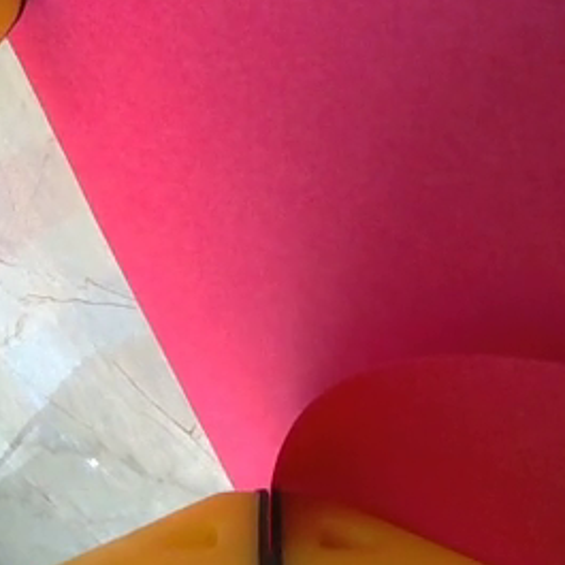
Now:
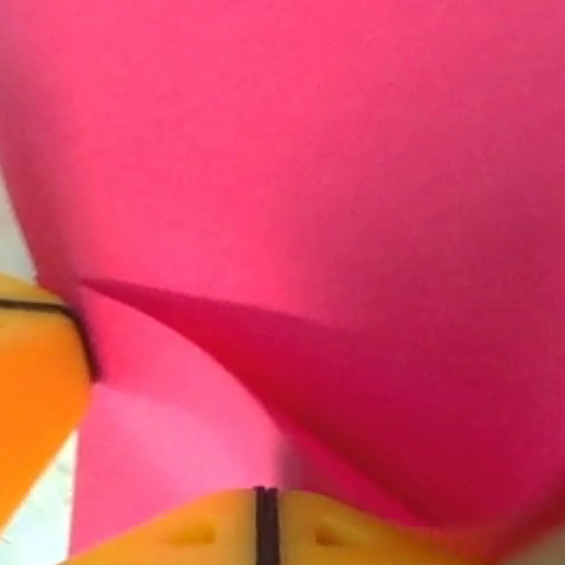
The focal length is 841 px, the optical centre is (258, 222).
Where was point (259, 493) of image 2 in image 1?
on the gripper
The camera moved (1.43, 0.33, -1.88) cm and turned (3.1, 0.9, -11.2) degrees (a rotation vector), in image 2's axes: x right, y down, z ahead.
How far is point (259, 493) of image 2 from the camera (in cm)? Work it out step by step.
In image 1: it moves with the camera, so can't triangulate
Estimated depth: about 8.8 cm
